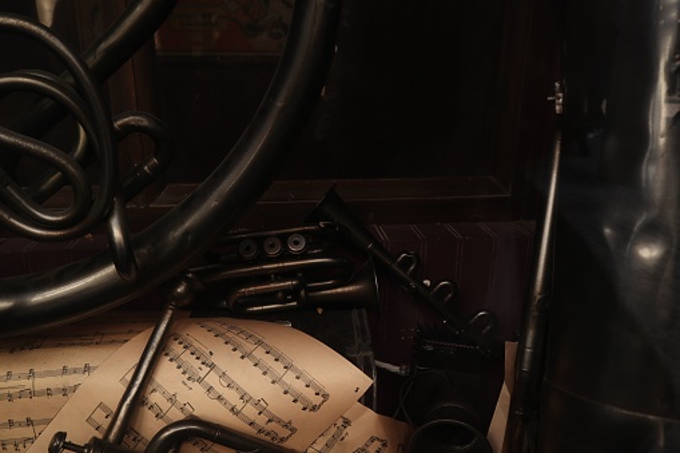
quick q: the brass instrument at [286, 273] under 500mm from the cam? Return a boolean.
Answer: False
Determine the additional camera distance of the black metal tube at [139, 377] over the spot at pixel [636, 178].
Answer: 163mm.
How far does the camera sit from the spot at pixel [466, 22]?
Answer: 1062mm.
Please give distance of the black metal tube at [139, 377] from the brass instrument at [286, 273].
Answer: 244mm.
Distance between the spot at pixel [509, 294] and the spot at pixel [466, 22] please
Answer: 368mm.
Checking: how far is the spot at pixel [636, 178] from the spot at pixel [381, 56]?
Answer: 527mm.
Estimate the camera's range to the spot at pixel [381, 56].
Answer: 1055mm.
